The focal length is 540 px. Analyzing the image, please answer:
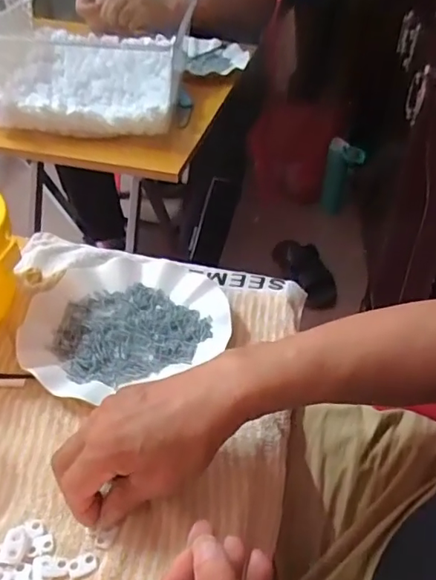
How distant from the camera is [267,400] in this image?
36.2 cm

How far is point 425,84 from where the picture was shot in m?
0.837

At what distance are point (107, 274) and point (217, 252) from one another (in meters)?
1.178

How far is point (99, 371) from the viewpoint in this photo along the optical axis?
1.539 feet

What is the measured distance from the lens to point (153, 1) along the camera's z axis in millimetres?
1141

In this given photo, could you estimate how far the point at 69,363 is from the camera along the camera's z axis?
47.1 centimetres

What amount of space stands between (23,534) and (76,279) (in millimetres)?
252

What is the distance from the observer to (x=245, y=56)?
43.68 inches

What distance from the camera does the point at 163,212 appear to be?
1576 mm

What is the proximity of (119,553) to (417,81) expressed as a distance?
0.784m

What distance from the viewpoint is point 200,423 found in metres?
0.344

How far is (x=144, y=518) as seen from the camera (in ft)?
1.217

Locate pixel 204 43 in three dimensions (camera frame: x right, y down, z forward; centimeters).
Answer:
(-2.4, -50.5, 116.0)

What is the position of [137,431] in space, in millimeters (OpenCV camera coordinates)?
(-50, 90, 333)

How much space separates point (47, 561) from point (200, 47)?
1.060 metres

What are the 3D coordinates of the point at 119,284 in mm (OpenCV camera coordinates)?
(-98, -3, 553)

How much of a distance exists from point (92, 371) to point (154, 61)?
639 millimetres

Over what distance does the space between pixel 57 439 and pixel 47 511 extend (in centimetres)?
5.9
